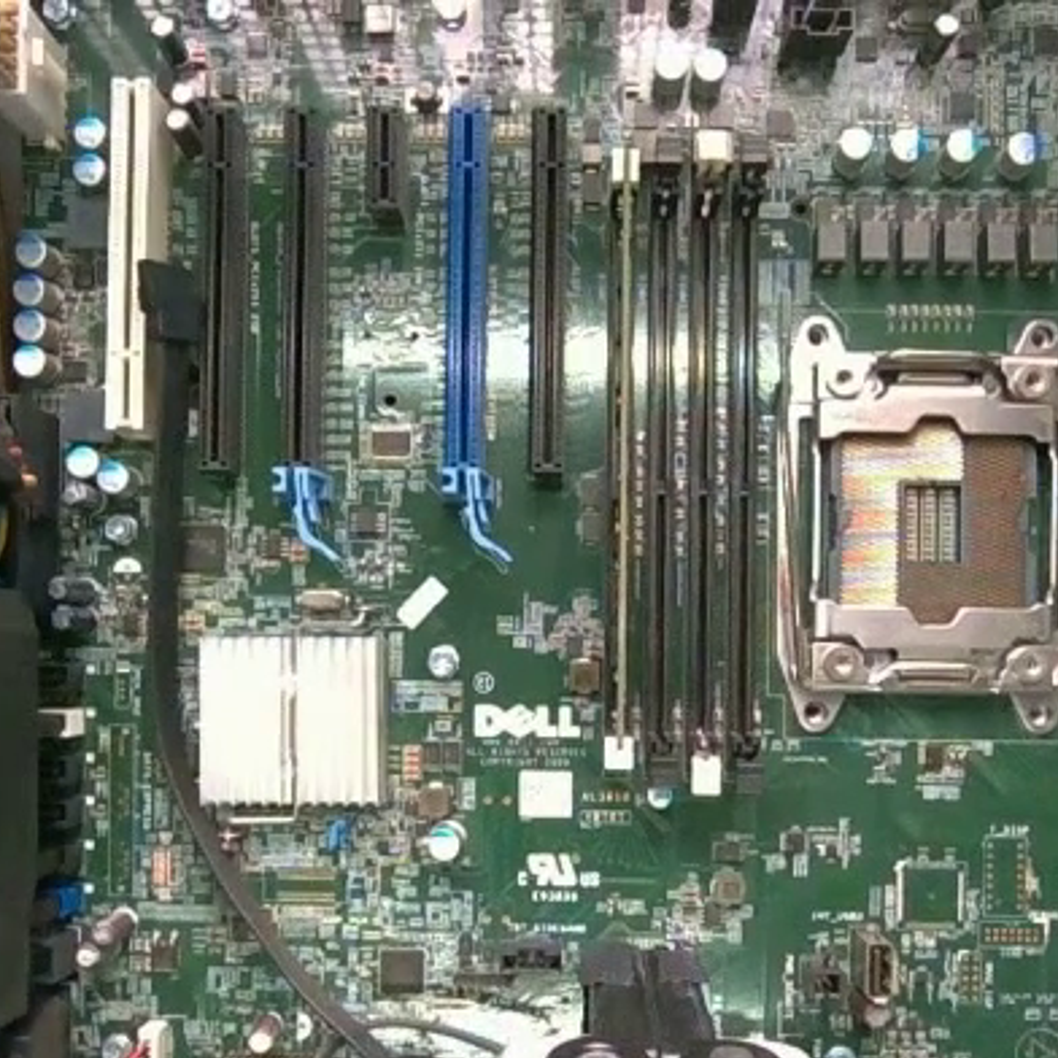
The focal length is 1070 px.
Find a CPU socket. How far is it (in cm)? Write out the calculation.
Location: (929, 465)
Edges: (929, 691), (934, 351)
Apparent size = √((934 - 929)² + (691 - 351)²) = 340 px
True size ≈ 8.3 cm
Depth = focal length × true size / apparent size = 1070 × 8.3 / 340 = 26.1 cm
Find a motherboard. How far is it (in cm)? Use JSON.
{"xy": [689, 565], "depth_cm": 26.3}
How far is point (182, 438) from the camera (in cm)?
26.0
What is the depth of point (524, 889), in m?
0.266
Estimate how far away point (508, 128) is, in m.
0.267
